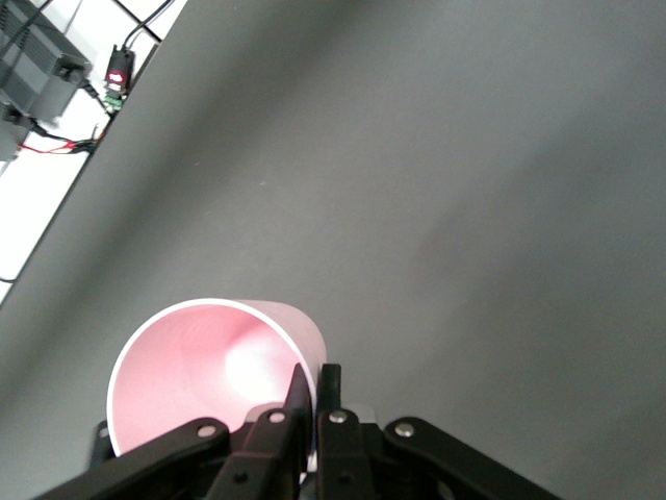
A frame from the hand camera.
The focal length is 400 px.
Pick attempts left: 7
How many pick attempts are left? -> There are 7 pick attempts left.
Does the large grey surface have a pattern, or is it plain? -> Plain, with soft shadows
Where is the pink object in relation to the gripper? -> The pink cup is held between the black fingers of the gripper.
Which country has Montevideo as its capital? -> Uruguay
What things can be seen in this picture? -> There is a pink cup, a black gripper, a grey surface, and some cables and electronic boxes in the corner.
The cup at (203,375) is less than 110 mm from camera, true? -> no
